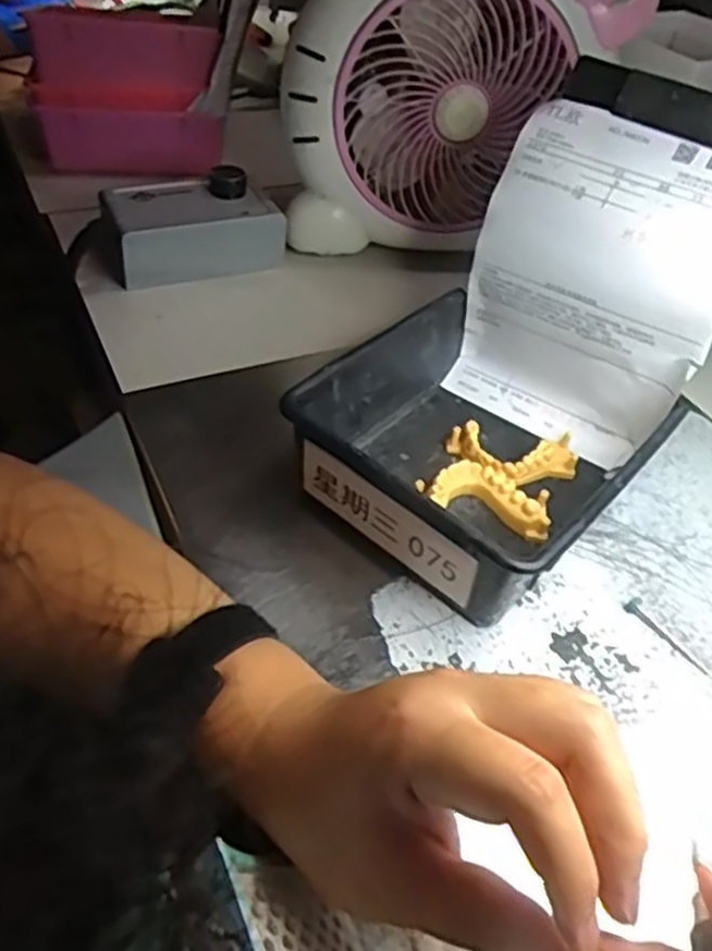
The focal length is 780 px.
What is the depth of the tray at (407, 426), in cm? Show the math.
Endpoints: (347, 351), (581, 536)
Real size ≈ 16.9 cm
Size in the image = √((581 - 347)² + (536 - 351)²) = 298 px
Distance from the camera = focal length × real size / size in the image = 780 × 16.9 / 298 = 44.2 cm
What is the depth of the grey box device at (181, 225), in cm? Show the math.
Endpoints: (101, 244), (285, 217)
Real size ≈ 14.8 cm
Size in the image = √((285 - 101)² + (244 - 217)²) = 186 px
Distance from the camera = focal length × real size / size in the image = 780 × 14.8 / 186 = 62.1 cm
